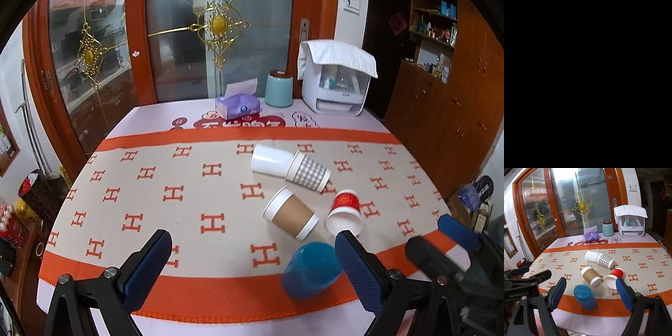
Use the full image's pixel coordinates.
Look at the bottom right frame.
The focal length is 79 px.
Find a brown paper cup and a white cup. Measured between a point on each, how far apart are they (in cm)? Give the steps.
Brown paper cup: pixel (591, 276), depth ≈ 32.6 cm
White cup: pixel (591, 256), depth ≈ 45.3 cm
Offset across the image ≈ 8.5 cm
Depth offset = 45.3 − 32.6 = 12.7 cm
Straight-line distance = √(offset across the image² + depth offset²) = √(8.5² + 12.7²) = 15.3 cm
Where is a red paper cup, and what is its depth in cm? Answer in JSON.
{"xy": [614, 276], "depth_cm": 29.1}
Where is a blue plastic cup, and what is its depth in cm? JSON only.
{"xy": [585, 297], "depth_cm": 20.9}
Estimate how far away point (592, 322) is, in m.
0.211
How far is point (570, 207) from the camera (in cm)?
74.4
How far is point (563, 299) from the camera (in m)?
0.304
